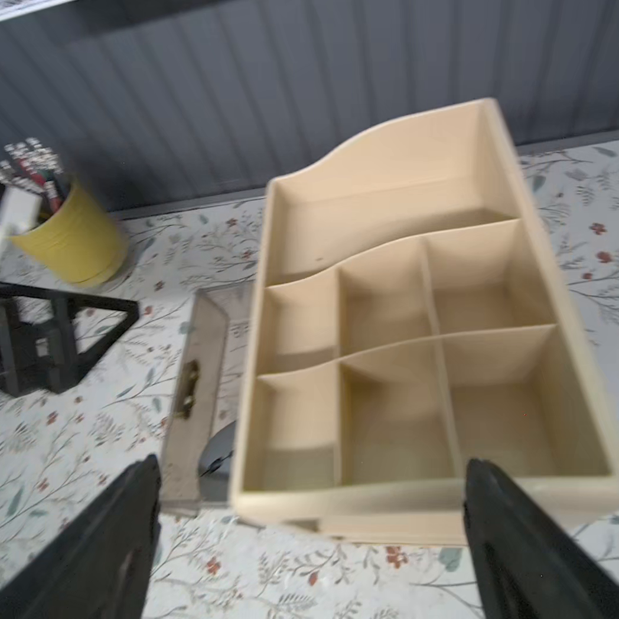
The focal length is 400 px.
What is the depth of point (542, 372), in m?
0.184
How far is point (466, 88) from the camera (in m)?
0.550
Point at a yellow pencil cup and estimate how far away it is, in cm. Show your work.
Pixel: (79, 243)
Edge pixels: (50, 217), (108, 279)
Size in pixels = sqrt((108 - 50)^2 + (279 - 217)^2) = 85 px
Real size ≈ 12.1 cm
Distance from the camera = focal length * real size / size in pixels = 400 * 12.1 / 85 = 56.9 cm
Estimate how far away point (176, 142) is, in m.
0.639
